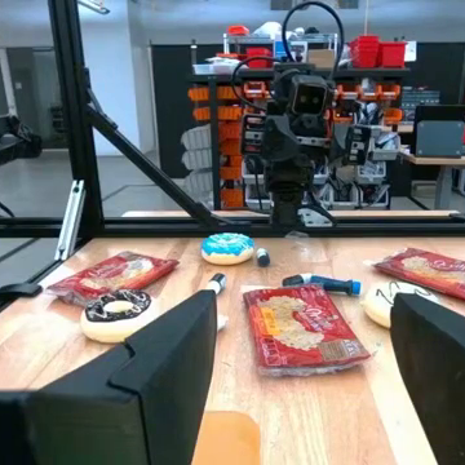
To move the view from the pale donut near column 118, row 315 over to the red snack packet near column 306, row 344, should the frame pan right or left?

right

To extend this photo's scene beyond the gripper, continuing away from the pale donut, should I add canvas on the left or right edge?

right

